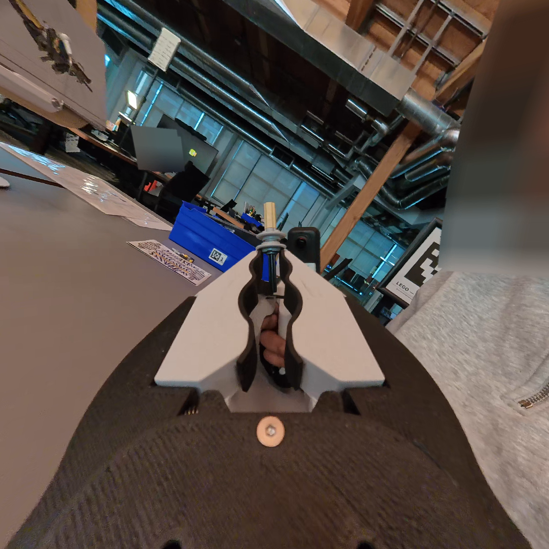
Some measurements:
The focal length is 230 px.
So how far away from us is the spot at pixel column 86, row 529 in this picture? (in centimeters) About 3.8cm.
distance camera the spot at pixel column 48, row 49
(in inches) About 11.4in from the camera.
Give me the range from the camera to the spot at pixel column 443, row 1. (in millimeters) It's about 2071mm away.
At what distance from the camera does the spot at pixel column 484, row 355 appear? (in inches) Roughly 8.6in from the viewpoint.
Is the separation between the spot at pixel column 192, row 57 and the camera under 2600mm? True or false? false
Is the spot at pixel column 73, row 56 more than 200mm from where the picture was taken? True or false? true
